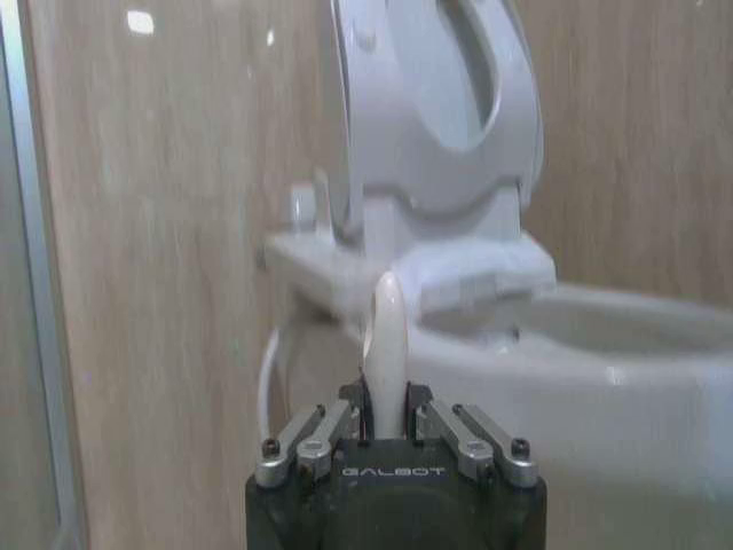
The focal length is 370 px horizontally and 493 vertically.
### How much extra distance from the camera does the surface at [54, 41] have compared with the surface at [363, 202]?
99 millimeters

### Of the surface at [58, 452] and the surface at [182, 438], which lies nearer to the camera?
the surface at [58, 452]

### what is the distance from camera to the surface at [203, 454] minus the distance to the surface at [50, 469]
125 millimeters

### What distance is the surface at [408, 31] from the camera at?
608 millimeters

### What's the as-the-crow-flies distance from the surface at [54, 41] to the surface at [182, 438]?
552 millimeters

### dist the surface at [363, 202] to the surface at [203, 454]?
459 millimeters

